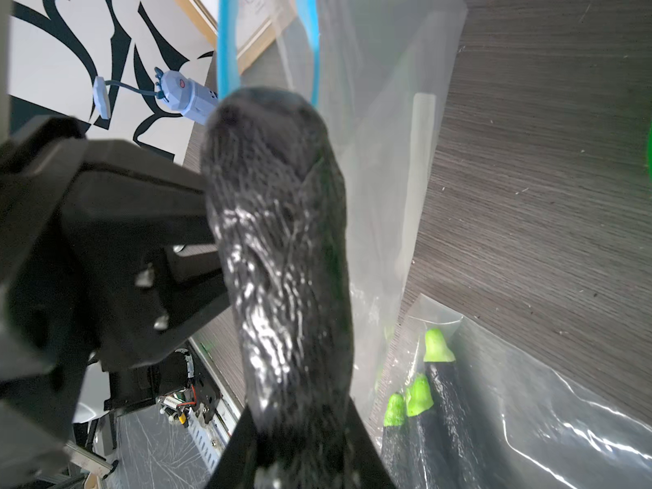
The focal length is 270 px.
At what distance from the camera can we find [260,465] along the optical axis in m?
0.061

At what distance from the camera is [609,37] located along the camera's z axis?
0.217m

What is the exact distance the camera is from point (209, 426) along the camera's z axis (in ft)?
1.460

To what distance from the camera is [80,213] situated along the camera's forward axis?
6.3cm

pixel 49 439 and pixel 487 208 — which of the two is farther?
pixel 487 208

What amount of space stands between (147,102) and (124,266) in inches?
24.82

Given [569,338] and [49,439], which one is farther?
[569,338]

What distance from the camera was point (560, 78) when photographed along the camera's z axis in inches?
9.05

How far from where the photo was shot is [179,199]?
7.8 centimetres

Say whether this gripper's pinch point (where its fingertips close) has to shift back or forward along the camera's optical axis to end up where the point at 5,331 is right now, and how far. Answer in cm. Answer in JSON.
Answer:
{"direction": "back", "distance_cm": 5.1}

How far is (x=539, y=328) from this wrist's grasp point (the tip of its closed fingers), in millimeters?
213

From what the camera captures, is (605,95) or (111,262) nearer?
(111,262)

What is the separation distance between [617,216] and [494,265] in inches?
3.02

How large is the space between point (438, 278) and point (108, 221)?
0.258 meters

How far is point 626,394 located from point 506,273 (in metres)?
0.094

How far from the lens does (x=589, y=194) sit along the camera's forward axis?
0.706ft

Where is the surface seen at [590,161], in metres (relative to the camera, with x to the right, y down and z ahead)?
(0.189, -0.056, 0.216)

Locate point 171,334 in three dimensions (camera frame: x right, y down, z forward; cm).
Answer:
(-5.7, 3.1, 9.6)

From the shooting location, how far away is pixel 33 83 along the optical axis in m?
0.419

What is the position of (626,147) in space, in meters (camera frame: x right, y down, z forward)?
(0.203, -0.061, 0.208)

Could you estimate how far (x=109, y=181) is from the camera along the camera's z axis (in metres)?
0.072

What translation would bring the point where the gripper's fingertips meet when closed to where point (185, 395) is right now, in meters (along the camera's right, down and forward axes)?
(-0.249, 0.205, 0.380)

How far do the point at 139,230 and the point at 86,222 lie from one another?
0.012m

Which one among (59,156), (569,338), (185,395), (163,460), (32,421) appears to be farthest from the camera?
(163,460)

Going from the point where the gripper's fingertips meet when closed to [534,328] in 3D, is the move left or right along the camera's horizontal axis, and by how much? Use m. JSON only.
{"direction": "right", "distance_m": 0.166}

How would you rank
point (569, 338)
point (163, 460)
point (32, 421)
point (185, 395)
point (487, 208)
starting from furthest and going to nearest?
point (163, 460) > point (185, 395) > point (487, 208) > point (569, 338) > point (32, 421)
